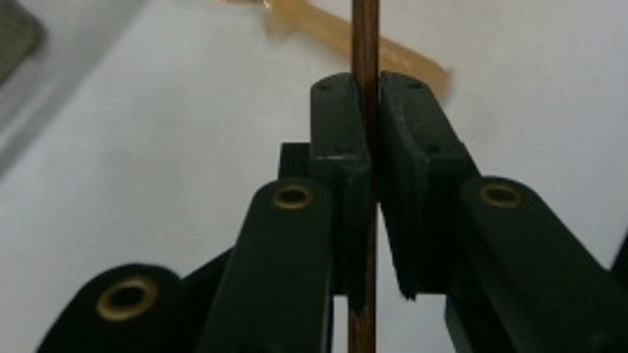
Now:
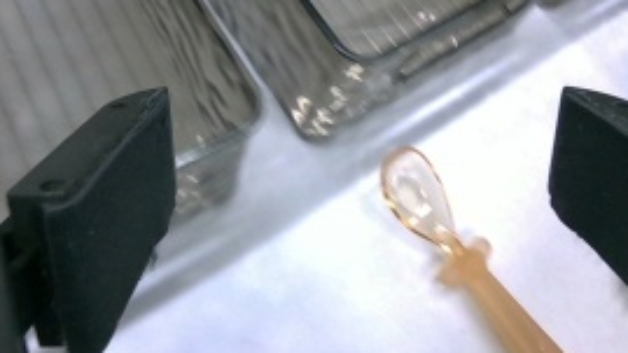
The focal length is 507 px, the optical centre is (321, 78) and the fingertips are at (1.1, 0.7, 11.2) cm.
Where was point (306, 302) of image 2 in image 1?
[152, 102]
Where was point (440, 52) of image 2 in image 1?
out of view
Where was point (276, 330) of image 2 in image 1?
[131, 135]
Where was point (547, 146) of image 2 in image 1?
out of view
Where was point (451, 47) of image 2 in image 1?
out of view
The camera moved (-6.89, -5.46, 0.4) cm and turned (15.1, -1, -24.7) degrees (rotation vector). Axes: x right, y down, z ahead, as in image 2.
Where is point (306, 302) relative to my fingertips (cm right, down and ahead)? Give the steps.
In image 1: (152, 102)
Lens distortion: small
Corrected for the turn = (152, 102) rotated by (-15.1, 1, 24.7) degrees = (134, 161)
Parallax in x = 134 - 306 = -172 px
Pixels from centre = 134 - 321 = -187 px
Depth = (focal length * move right - pixels from centre * move ahead) / parallax = (507 * (-6.89) - (-187) * 0.4) / (-172) = (-3493.23 - (-74.8)) / (-172) = -3418.43 / (-172) = 19.9 cm
Right of the camera = (x - centre x) * depth / focal length = (306 - 321) * 19.9 / 507 = -0.6 cm
Down from the camera = (y - centre y) * depth / focal length = (302 - 78) * 19.9 / 507 = 8.8 cm
Offset = (right, down, depth) - fingertips = (-0.6, 8.8, 19.9) - (1.1, 0.7, 11.2) = (-1.7, 8.1, 8.7) cm
Would the fingertips close on that exact spot? no
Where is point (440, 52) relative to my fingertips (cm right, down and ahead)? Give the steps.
In image 1: out of view, so can't triangulate
Depth ~ 22.6 cm
Right of the camera = (x - centre x) * depth / focal length = (440 - 321) * 22.6 / 507 = 5.3 cm
Down from the camera = (y - centre y) * depth / focal length = (52 - 78) * 22.6 / 507 = -1.2 cm
Offset = (right, down, depth) - fingertips = (5.3, -1.2, 22.6) - (1.1, 0.7, 11.2) = (4.2, -1.9, 11.4) cm
Would the fingertips close on that exact spot? no
